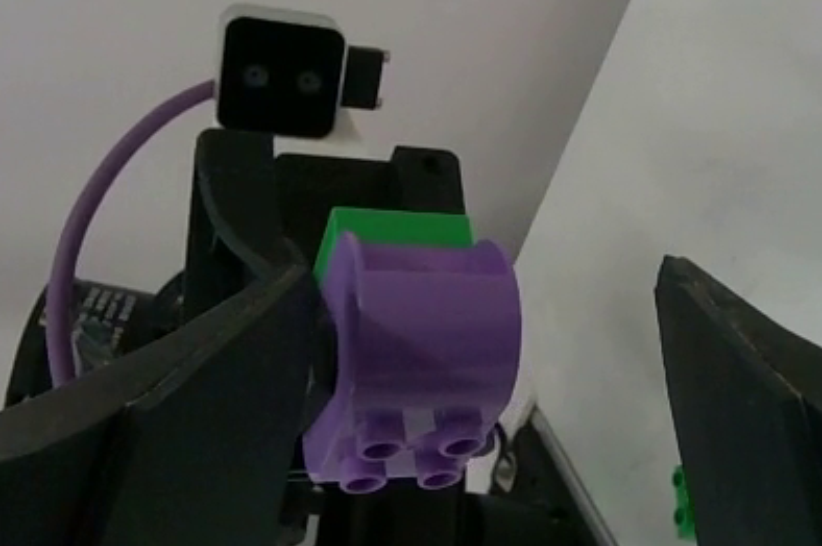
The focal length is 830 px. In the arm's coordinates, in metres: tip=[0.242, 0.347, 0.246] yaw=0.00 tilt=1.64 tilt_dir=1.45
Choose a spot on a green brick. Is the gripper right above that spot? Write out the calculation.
Green brick: at (370, 226)
Spot straight below the gripper: right of the picture
Gap right in the picture ≈ -0.022 m
Gap up in the picture ≈ 0.024 m
Picture right, in the arm's axes = (cos(yaw), sin(yaw)) = (cos(0.00), sin(0.00)) = (1.000, 0.000)
Picture up, in the arm's axes = (-sin(yaw), cos(yaw)) = (0.000, 1.000)
Move = gap right × picture right + gap up × picture up = -0.022 × (1.000, 0.000) + 0.024 × (0.000, 1.000) = (-0.022, 0.024) m
Target = tip + move = (0.242, 0.347) + (-0.022, 0.024) = (0.220, 0.371) m
Distance to move = √((-0.022)² + 0.024²) = 0.033 m
Lined up (within 0.02 m)? 0.033 ≥ 0.02, so no
